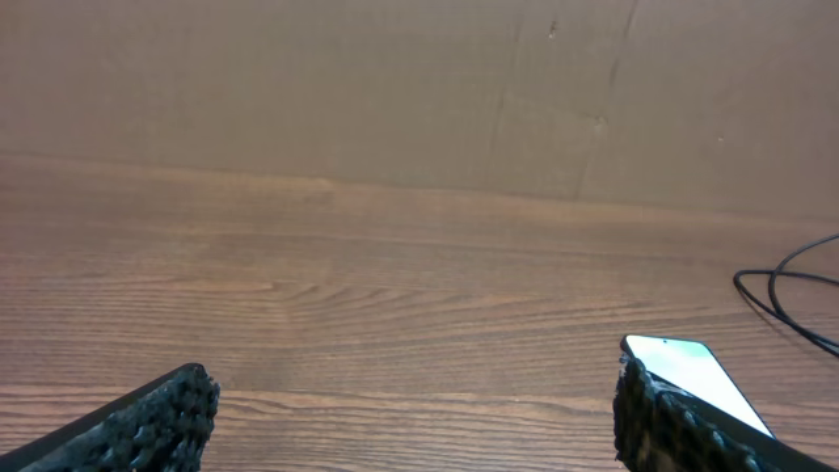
gap between jaw tips and the phone? (Unit: m) Leave out the unit.
0.345
